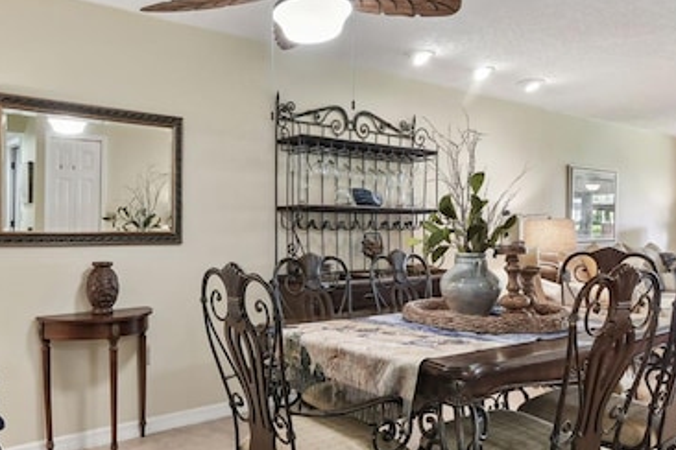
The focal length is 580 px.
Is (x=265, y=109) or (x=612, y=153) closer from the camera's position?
(x=265, y=109)

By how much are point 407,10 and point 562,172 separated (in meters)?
4.77

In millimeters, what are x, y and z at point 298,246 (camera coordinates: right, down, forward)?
(-303, 158, 4214)

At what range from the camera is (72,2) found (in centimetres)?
311

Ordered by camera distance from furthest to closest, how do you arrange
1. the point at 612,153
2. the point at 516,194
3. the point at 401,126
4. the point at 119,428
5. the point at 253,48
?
1. the point at 612,153
2. the point at 516,194
3. the point at 401,126
4. the point at 253,48
5. the point at 119,428

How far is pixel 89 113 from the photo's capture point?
3.15 m

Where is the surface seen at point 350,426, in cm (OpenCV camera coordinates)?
(4, 72, 207)

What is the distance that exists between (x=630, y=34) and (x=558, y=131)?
262cm

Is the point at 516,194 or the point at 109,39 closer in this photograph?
the point at 109,39

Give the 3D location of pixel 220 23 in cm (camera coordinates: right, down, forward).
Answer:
(-76, -128, 365)

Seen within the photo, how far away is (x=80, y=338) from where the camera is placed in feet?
9.47

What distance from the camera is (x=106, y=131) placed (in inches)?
127

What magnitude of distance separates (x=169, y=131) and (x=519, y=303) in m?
2.25

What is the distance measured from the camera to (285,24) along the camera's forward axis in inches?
86.5

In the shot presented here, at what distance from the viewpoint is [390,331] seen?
7.63 ft

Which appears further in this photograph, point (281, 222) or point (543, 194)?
point (543, 194)

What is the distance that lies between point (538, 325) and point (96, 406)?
7.83ft

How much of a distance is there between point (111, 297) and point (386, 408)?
1709 mm

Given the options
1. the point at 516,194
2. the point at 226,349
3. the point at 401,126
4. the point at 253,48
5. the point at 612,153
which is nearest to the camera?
the point at 226,349

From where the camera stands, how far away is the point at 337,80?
4522 millimetres

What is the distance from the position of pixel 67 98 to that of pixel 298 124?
5.45 ft

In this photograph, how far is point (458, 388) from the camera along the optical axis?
1731mm

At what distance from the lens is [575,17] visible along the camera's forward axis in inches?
150
